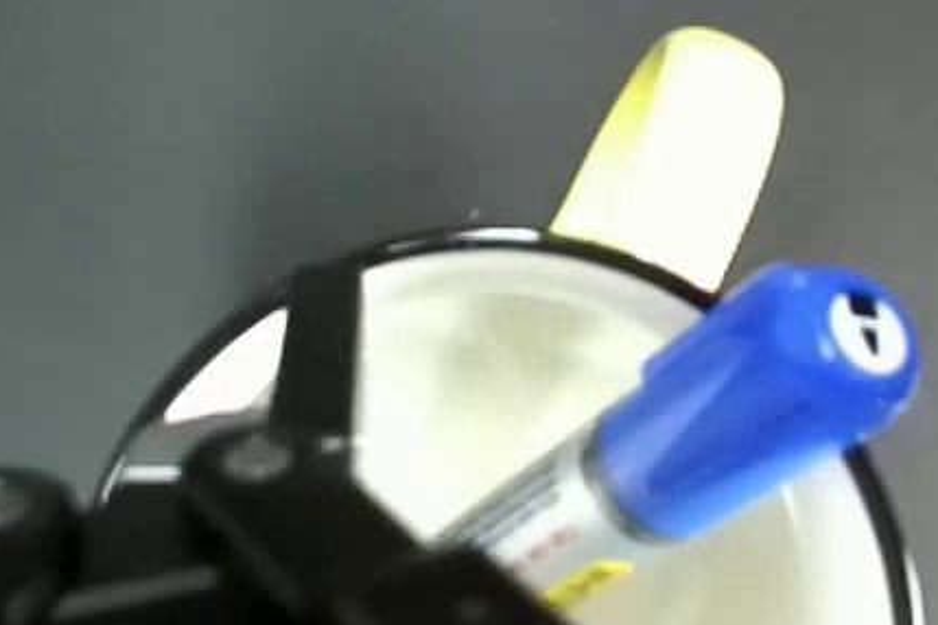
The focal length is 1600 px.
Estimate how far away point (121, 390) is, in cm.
27.0
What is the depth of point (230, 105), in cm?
26.9
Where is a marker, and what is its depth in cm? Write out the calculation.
Location: (783, 379)
Opposite edges: (638, 386), (738, 511)
Apparent span = sqrt((738 - 638)^2 + (511 - 386)^2) = 160 px
Actual span ≈ 1.6 cm
Depth = focal length * actual span / apparent span = 1600 * 1.6 / 160 = 16.0 cm
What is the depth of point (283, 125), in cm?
26.9
